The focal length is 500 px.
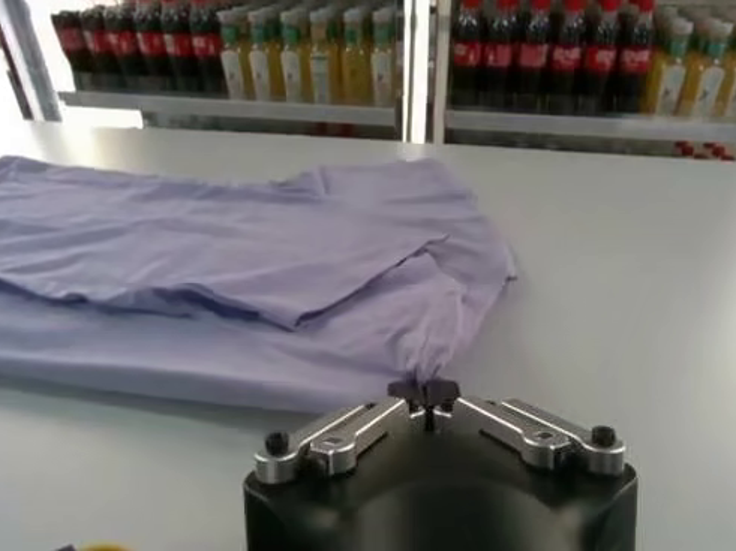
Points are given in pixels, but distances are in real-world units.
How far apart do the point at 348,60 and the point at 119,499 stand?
107.5cm

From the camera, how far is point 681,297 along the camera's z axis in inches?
13.69

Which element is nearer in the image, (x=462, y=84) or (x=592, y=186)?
(x=592, y=186)

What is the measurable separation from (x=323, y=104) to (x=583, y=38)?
1.935ft

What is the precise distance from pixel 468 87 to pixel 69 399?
1015 millimetres

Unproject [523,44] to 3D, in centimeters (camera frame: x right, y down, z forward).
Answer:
(32.9, -48.8, 102.5)

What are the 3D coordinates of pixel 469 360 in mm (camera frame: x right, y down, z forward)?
(63, 52, 300)

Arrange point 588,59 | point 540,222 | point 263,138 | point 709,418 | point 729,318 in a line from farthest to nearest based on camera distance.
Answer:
point 588,59 > point 263,138 > point 540,222 > point 729,318 > point 709,418

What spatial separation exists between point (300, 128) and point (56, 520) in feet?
4.16

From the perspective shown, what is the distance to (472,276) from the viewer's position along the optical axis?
377 millimetres

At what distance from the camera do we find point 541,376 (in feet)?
0.94

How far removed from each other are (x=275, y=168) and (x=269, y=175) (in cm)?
2.3

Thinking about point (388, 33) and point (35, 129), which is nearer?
point (35, 129)

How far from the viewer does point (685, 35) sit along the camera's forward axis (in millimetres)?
933

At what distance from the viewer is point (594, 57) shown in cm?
99.3

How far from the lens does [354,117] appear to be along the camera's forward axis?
3.800ft

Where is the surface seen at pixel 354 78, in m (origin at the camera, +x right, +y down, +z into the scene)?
(-0.029, -0.451, 1.149)

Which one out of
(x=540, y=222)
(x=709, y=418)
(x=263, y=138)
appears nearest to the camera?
(x=709, y=418)

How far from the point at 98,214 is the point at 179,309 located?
0.661 ft

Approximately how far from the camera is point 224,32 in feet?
3.84

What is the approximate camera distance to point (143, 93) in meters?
1.27

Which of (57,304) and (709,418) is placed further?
(57,304)

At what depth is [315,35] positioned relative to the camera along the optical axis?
1.12 meters
